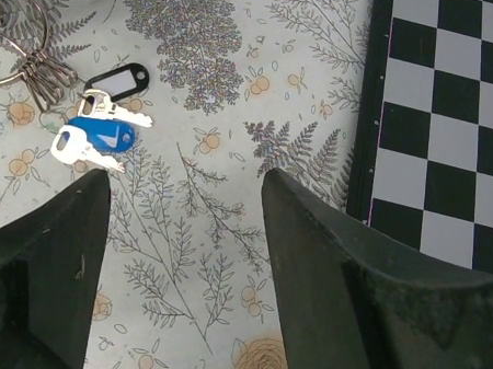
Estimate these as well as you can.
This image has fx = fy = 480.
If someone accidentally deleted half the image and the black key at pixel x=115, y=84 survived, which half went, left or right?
right

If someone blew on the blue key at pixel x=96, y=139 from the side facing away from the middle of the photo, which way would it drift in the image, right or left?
right

